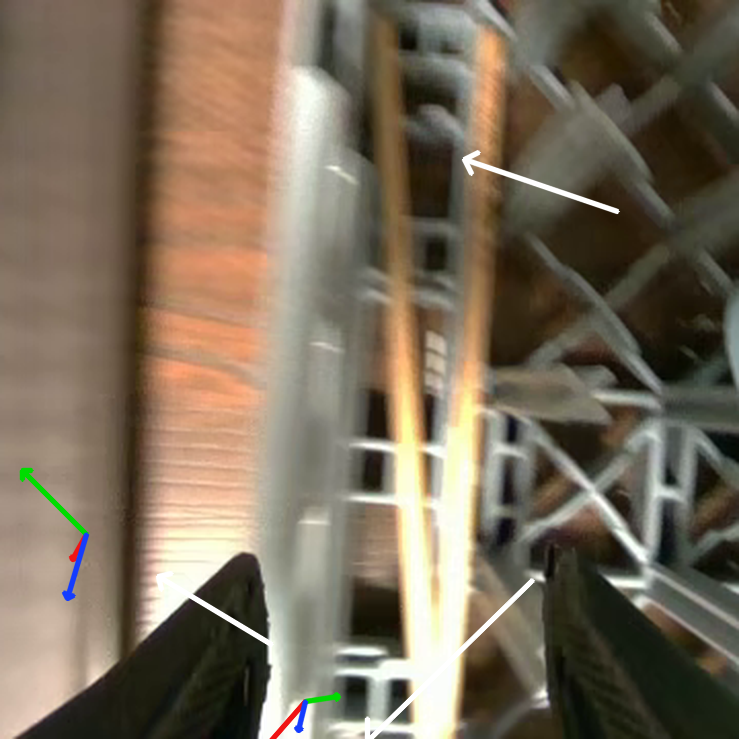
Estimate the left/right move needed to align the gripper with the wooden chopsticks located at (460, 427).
right by 2.0 cm

